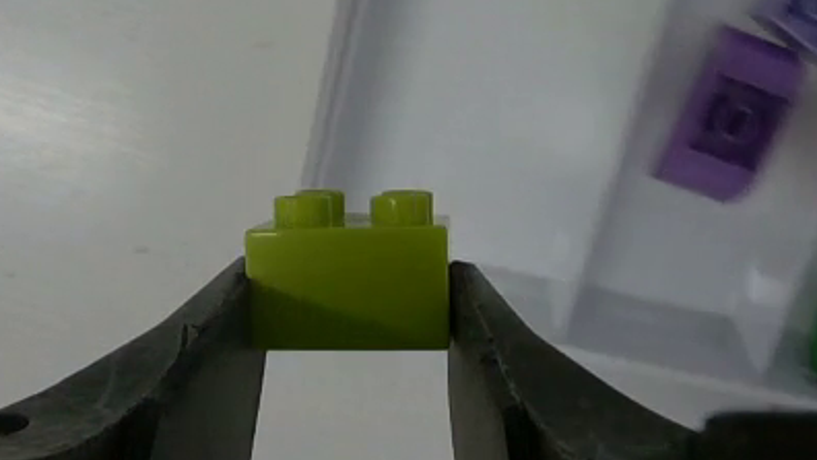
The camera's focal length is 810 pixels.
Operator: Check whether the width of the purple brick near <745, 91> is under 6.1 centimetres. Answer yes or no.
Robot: yes
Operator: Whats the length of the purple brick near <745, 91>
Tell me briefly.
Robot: The physical length of the purple brick near <745, 91> comes to roughly 5.9 centimetres.
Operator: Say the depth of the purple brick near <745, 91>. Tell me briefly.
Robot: Relative to the camera, the purple brick near <745, 91> sits at a depth of 29.2 centimetres.
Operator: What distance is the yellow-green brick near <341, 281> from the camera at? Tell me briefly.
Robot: Along the camera's viewing axis, the yellow-green brick near <341, 281> is 13.6 centimetres out.
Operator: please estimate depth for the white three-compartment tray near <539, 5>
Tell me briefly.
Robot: The range from the camera to the white three-compartment tray near <539, 5> is 30.4 centimetres.
